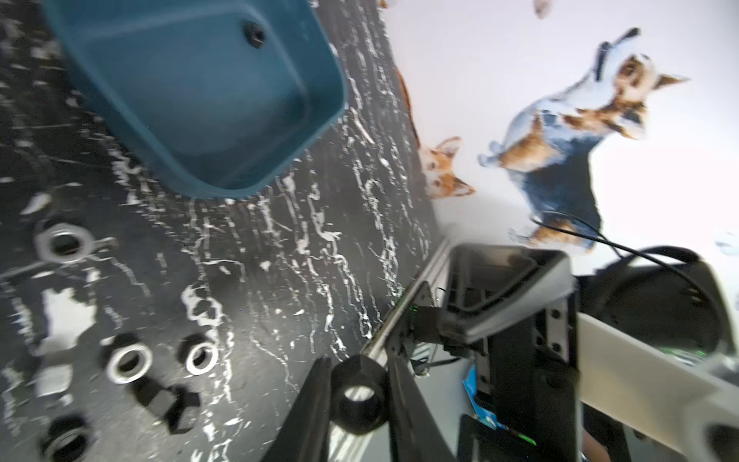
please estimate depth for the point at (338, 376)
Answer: Approximately 9.8 centimetres.
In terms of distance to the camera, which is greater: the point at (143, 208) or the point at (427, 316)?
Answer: The point at (427, 316).
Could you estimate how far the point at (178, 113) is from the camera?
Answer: Approximately 23.1 centimetres.
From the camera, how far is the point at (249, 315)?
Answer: Approximately 26.3 centimetres.
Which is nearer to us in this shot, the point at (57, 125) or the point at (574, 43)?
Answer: The point at (57, 125).
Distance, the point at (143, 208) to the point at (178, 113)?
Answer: Approximately 8.5 centimetres.
